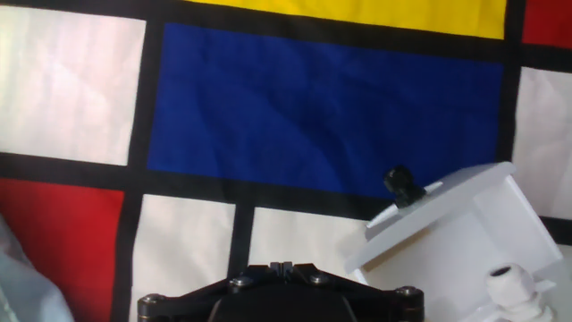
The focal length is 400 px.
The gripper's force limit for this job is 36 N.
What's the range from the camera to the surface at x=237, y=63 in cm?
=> 43.4 centimetres
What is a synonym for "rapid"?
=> A synonym for "rapid" is "swift".
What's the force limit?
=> 36 N
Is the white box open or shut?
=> Open
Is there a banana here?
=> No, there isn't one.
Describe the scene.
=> A cloth with blue, red, yellow and white blocks divided by black bands covers the surface. A white plastic box with a black fitting and a white fitting lies at the lower right. Part of a dark gripper shows at the bottom edge, and some pale blue fabric is at the lower left.
